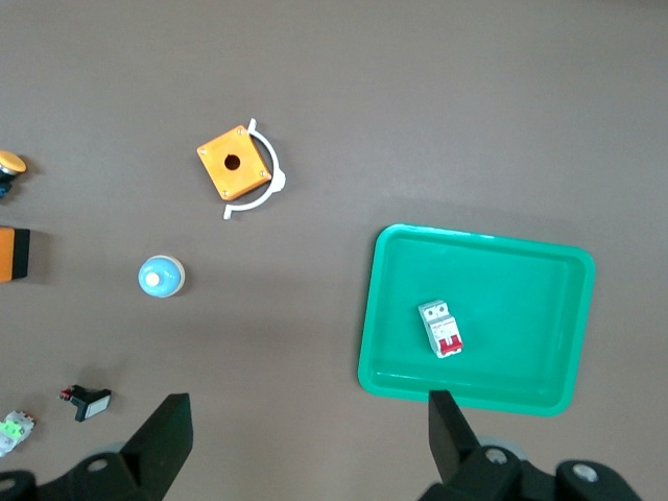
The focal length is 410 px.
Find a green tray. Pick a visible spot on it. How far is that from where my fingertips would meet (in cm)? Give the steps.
Where the fingertips would meet: at (309, 399), depth ≈ 16.4 cm
Green tray: at (516, 294), depth ≈ 62.2 cm
Forward = object depth - fingertip depth = 62.2 - 16.4 = 45.8 cm
Right of the fingertips ≈ 28.9 cm
Down from the fingertips ≈ 0.6 cm
Distance = sqrt(forward^2 + right^2 + down^2) = sqrt(45.8^2 + 28.9^2 + 0.6^2) = 54.2 cm
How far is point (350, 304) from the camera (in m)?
0.62
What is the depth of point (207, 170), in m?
0.55
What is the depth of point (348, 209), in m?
0.61
